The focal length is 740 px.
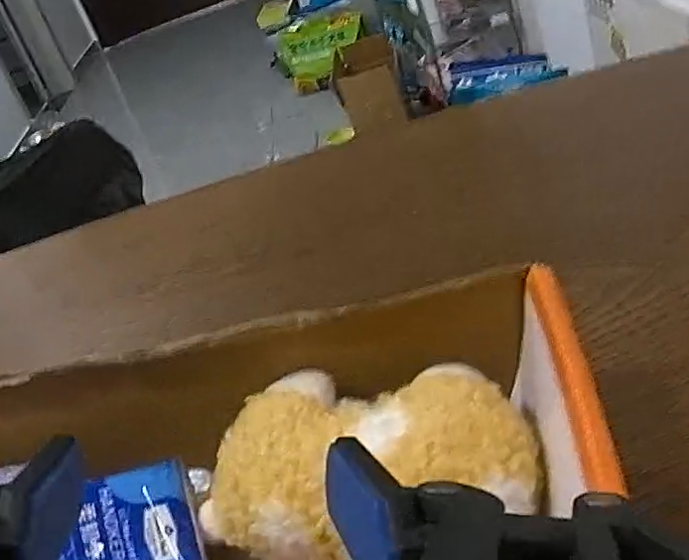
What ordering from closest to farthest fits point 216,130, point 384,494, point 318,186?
1. point 384,494
2. point 318,186
3. point 216,130

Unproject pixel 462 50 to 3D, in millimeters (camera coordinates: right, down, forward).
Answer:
(328, -606, 1897)

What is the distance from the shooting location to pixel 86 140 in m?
1.03

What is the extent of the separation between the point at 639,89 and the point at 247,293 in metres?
0.28

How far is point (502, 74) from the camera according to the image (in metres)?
1.71

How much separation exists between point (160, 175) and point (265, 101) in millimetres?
523

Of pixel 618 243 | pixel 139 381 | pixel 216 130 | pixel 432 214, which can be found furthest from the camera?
pixel 216 130

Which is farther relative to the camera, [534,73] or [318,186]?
[534,73]

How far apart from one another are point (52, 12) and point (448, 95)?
3.06 meters

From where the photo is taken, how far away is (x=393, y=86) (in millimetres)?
1952

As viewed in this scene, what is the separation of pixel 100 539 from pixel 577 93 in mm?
384

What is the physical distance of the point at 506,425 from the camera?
19.7 centimetres

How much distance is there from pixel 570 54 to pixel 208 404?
1.47m

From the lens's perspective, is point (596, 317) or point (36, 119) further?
point (36, 119)

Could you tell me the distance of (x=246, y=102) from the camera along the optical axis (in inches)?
112.33

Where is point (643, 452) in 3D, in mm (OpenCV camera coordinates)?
(105, 58, 235)

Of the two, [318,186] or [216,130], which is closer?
[318,186]

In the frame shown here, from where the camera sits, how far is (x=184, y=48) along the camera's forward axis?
3.81 m

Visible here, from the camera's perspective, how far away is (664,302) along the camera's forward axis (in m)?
0.29

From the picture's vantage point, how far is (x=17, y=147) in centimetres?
307.7

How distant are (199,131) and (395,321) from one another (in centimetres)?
266.2

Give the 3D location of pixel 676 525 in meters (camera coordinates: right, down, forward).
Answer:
(0.108, 0.076, 0.209)

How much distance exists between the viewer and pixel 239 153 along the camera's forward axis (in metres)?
2.47
